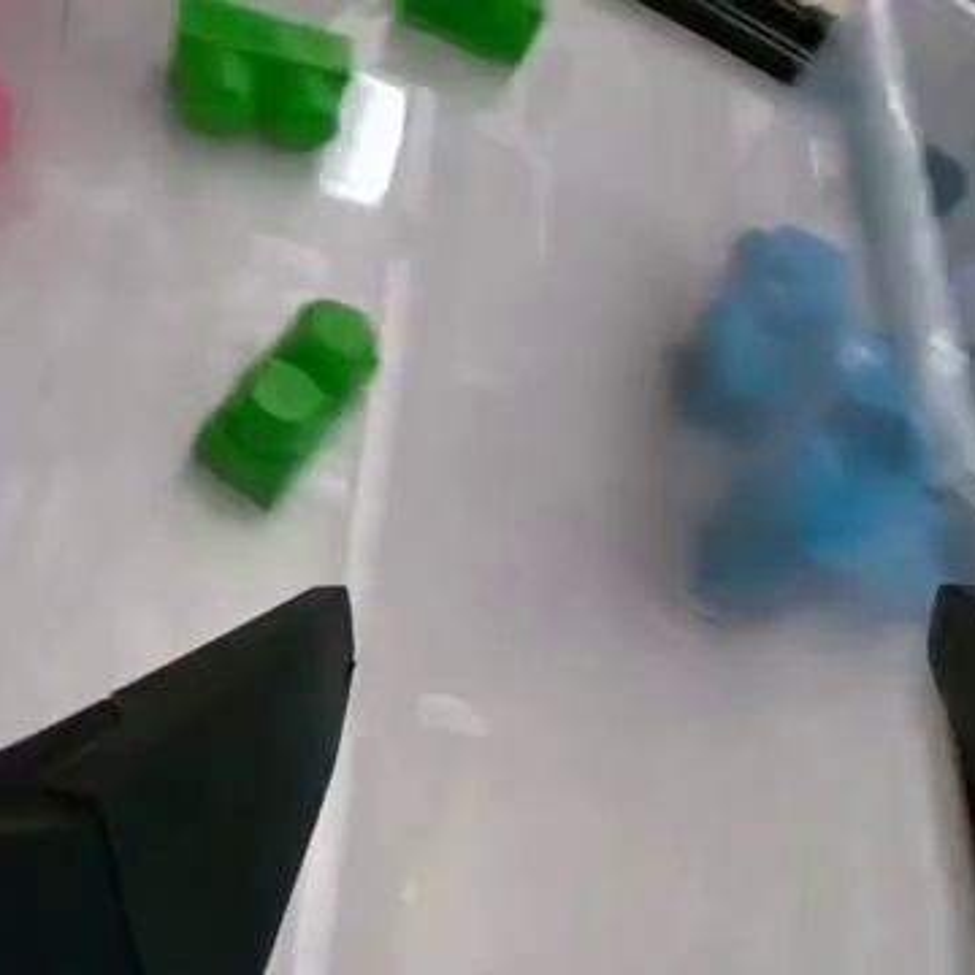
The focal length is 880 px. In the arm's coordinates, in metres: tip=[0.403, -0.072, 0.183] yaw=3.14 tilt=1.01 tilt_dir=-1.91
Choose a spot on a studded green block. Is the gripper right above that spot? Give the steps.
Studded green block: at (261, 71)
Going straight down, the gripper lands at: (282, 864)
Gap right in the image ≈ -0.061 m
Gap up in the image ≈ 0.260 m
Image right, in the arm's axes = (cos(yaw), sin(yaw)) = (cos(3.14), sin(3.14)) = (-1.000, 0.002)
Image up, in the arm's axes = (-sin(yaw), cos(yaw)) = (-0.002, -1.000)
Move = gap right × image right + gap up × image up = -0.061 × (-1.000, 0.002) + 0.260 × (-0.002, -1.000) = (0.060, -0.260) m
Goal = tip + move = (0.403, -0.072) + (0.060, -0.260) = (0.463, -0.332) m
Length of the move = √(0.060² + (-0.260)²) = 0.267 m
Lined up (within 0.02 m)? 0.267 ≥ 0.02, so no
